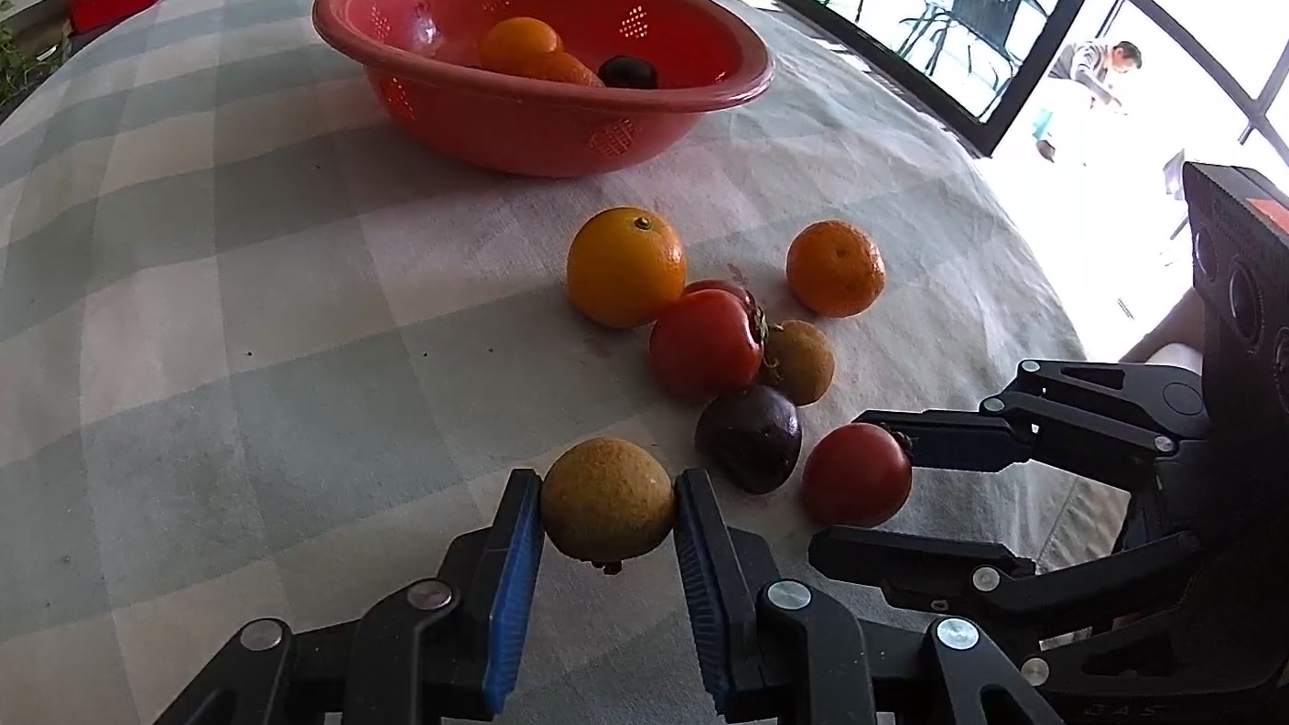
Tell me how wide the small brown round fruit is. A rough figure will do. Use a full sentence. To grasp the small brown round fruit, the gripper must open about 27 mm.
Need the closer of the round table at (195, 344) and the small brown round fruit to the camera. Use a full sentence. Looking at the round table and the small brown round fruit, the camera sits closer to the small brown round fruit.
